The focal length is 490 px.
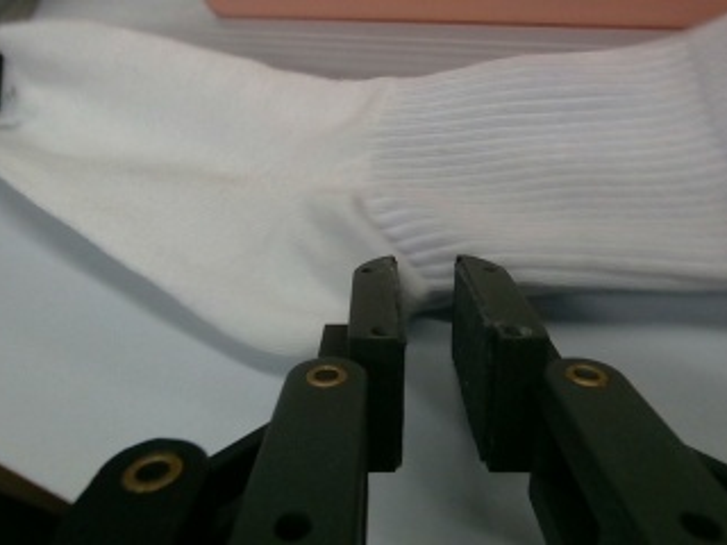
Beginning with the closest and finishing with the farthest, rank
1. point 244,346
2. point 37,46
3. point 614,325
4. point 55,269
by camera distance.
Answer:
point 614,325 < point 244,346 < point 55,269 < point 37,46

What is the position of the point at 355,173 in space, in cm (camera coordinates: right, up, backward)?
(-0.2, 2.6, -12.9)

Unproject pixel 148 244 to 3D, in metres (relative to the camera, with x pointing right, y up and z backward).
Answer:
(-0.059, 0.008, -0.139)

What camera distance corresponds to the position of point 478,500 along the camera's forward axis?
0.097 meters

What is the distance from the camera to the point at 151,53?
0.175m

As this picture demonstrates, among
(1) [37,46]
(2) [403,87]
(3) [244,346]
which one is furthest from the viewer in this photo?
(1) [37,46]

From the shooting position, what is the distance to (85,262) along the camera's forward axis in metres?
0.160

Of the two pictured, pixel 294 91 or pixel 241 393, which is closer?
pixel 241 393

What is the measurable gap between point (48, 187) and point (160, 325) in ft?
0.233

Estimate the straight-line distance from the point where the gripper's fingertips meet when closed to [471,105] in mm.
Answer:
52

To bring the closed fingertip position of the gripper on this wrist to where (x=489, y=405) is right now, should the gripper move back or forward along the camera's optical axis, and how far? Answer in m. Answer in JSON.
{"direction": "back", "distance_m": 0.037}

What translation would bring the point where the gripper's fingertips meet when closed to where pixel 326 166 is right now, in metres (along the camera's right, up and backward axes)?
(-0.024, 0.037, -0.023)

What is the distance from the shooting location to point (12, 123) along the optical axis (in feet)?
0.637

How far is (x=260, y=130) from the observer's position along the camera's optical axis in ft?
0.509

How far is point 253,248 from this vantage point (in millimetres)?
125

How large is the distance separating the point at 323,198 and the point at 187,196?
5.0 centimetres

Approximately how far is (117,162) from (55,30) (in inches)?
2.30

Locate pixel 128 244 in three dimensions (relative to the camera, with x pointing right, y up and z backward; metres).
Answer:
(-0.066, 0.008, -0.141)

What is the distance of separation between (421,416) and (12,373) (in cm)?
12.0

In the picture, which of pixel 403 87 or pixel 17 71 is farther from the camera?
pixel 17 71

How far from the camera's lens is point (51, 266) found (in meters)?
0.164

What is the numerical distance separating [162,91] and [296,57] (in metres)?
0.050

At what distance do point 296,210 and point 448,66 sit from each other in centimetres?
8.0

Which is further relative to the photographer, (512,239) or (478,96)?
(478,96)

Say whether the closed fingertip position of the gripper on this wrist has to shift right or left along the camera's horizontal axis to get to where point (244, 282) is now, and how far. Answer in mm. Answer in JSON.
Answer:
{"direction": "left", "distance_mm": 42}

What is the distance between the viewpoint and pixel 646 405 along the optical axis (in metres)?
0.062

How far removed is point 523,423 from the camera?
0.074 meters
